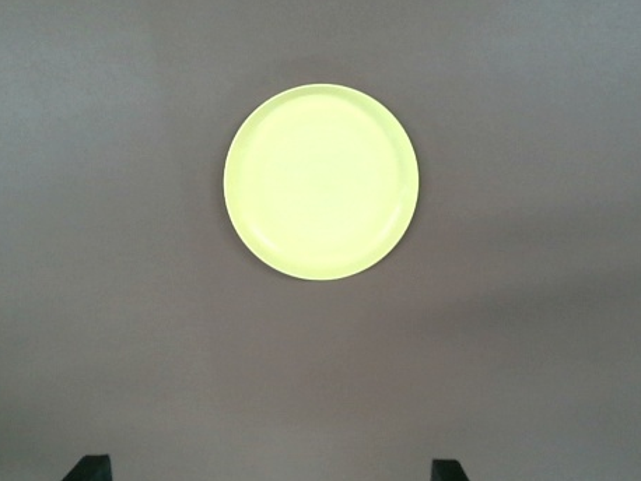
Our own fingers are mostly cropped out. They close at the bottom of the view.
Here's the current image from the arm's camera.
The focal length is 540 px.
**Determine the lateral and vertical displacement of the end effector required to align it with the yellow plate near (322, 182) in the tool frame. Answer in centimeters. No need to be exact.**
Right: 2 centimeters and up: 11 centimeters.

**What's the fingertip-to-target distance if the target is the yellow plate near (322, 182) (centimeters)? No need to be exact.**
39 centimeters.

